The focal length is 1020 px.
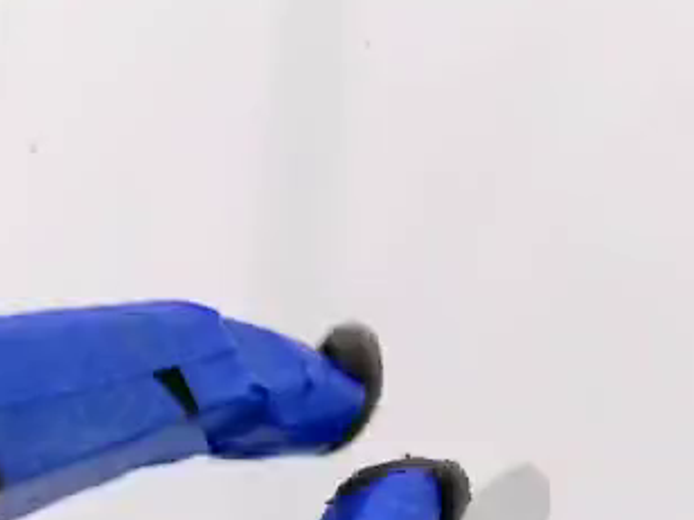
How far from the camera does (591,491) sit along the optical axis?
0.14m

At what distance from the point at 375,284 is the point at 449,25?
2.10 inches

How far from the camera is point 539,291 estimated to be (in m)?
0.17

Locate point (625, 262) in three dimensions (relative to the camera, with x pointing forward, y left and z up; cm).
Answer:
(15.3, -4.3, 0.0)

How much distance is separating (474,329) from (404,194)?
3.8 centimetres

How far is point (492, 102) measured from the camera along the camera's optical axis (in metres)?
0.19

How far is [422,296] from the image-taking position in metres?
0.19

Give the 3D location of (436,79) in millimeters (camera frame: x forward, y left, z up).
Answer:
(207, -18, 36)

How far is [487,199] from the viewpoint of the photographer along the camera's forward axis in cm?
18.4

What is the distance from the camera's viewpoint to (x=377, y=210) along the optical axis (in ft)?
0.69

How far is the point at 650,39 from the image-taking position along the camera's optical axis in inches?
6.40

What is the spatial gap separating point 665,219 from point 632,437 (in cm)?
3.3

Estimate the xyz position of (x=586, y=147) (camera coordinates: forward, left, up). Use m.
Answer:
(0.168, -0.040, 0.019)

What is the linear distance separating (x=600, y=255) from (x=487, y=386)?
0.100 ft

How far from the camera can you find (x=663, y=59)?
15.9 cm

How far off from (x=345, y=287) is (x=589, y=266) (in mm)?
66

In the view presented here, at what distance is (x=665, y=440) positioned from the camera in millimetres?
136

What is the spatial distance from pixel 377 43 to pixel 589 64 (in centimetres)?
6.5
